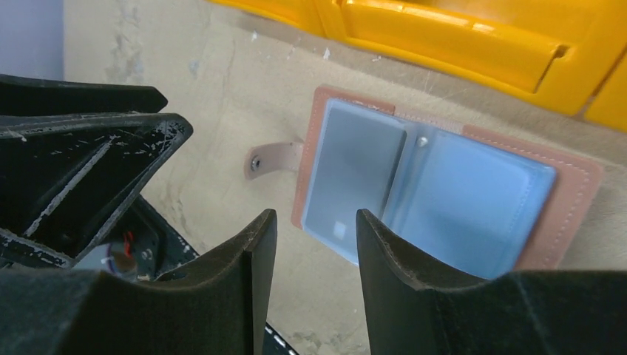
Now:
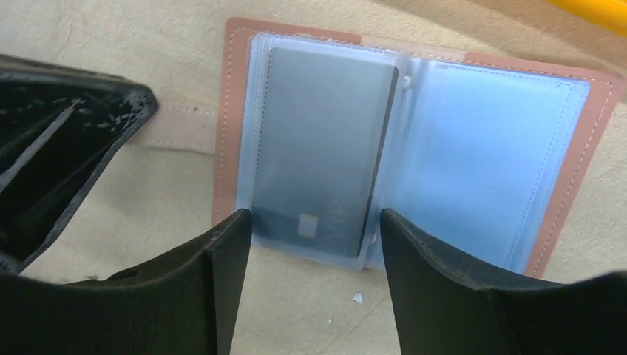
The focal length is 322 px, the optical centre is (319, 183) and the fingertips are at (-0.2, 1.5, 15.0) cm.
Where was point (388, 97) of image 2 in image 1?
[397, 150]
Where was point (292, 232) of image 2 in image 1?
[331, 233]
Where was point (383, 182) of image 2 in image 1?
[394, 208]
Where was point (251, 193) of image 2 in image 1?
[310, 198]
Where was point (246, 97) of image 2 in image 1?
[320, 138]
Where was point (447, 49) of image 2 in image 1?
[454, 121]
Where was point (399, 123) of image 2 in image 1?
[412, 170]
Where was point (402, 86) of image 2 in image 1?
[417, 145]
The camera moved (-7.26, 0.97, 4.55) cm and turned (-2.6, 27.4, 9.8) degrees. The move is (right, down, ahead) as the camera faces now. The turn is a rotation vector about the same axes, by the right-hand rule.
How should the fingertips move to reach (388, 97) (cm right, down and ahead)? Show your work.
Same point in image 1: (397, 150)
Lens distortion: small
Corrected for the turn = (397, 150) rotated by (2.6, -27.4, -9.8) degrees = (232, 135)
Parallax in x = 232 - 388 = -156 px
Pixels from centre = 232 - 319 = -87 px
Depth = (focal length * move right - pixels from centre * move ahead) / parallax = (322 * (-7.26) - (-87) * 4.55) / (-156) = (-2337.72 - (-395.85)) / (-156) = -1941.87 / (-156) = 12.4 cm
Right of the camera = (x - centre x) * depth / focal length = (388 - 319) * 12.4 / 322 = 2.7 cm
Down from the camera = (y - centre y) * depth / focal length = (97 - 183) * 12.4 / 322 = -3.3 cm
From the fingertips = (right, down, depth) - fingertips = (2.7, -3.3, 12.4) - (-0.2, 1.5, 15.0) = (2.9, -4.8, -2.6) cm
Would the fingertips close on that exact spot? no
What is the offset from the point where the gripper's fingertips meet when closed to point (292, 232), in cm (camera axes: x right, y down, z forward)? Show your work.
Same point in image 1: (331, 233)
Lens distortion: small
Corrected for the turn = (331, 233) rotated by (2.6, -27.4, -9.8) degrees = (177, 233)
Parallax in x = 177 - 292 = -115 px
Pixels from centre = 177 - 319 = -142 px
Depth = (focal length * move right - pixels from centre * move ahead) / parallax = (322 * (-7.26) - (-142) * 4.55) / (-115) = (-2337.72 - (-646.1)) / (-115) = -1691.62 / (-115) = 14.7 cm
Right of the camera = (x - centre x) * depth / focal length = (292 - 319) * 14.7 / 322 = -1.2 cm
Down from the camera = (y - centre y) * depth / focal length = (232 - 183) * 14.7 / 322 = 2.2 cm
From the fingertips = (right, down, depth) - fingertips = (-1.2, 2.2, 14.7) - (-0.2, 1.5, 15.0) = (-1.0, 0.7, -0.3) cm
Would the fingertips close on that exact spot? yes
